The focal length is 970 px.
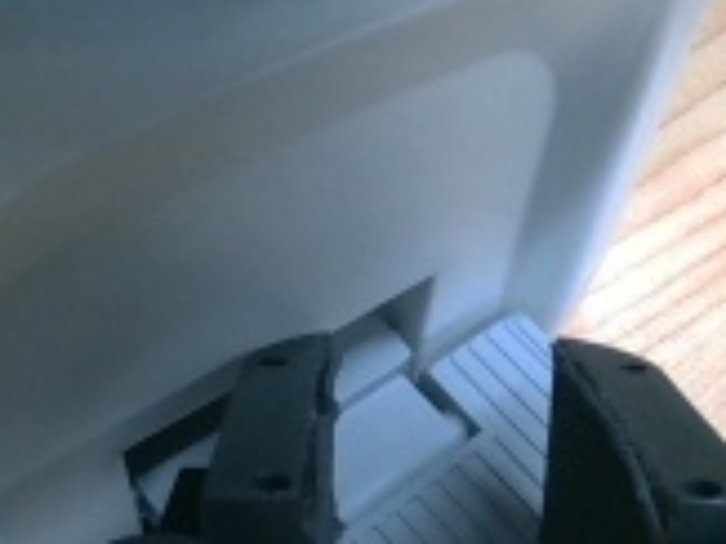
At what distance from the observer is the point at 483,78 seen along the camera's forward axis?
0.302 ft

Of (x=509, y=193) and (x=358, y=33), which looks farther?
(x=509, y=193)

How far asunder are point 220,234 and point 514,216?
1.78 inches

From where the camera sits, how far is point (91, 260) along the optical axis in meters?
0.073

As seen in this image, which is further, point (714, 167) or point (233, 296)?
point (714, 167)

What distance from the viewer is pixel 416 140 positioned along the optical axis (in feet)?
0.304

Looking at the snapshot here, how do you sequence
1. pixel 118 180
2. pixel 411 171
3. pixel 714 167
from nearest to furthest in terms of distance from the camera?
1. pixel 118 180
2. pixel 411 171
3. pixel 714 167

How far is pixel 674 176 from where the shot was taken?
0.177 m

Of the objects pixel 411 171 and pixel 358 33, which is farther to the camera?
pixel 411 171

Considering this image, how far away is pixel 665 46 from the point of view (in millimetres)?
95

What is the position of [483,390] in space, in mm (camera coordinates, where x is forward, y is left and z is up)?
(110, -14, -14)

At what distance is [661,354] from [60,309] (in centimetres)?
10.1

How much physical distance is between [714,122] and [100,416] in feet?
0.482

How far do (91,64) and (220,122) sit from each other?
0.045ft

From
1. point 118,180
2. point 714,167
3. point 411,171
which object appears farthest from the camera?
point 714,167

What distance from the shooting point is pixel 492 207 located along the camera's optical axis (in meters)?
0.112

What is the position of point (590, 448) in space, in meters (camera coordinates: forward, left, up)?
(0.085, -0.020, -0.016)

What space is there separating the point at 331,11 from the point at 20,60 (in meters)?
0.023

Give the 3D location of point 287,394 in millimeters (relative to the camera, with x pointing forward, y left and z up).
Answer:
(82, 6, -10)

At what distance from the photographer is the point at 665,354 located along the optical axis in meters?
0.147

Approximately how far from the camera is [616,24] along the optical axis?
0.312 feet

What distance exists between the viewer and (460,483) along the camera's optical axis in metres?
0.102

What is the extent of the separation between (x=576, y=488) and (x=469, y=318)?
30 millimetres
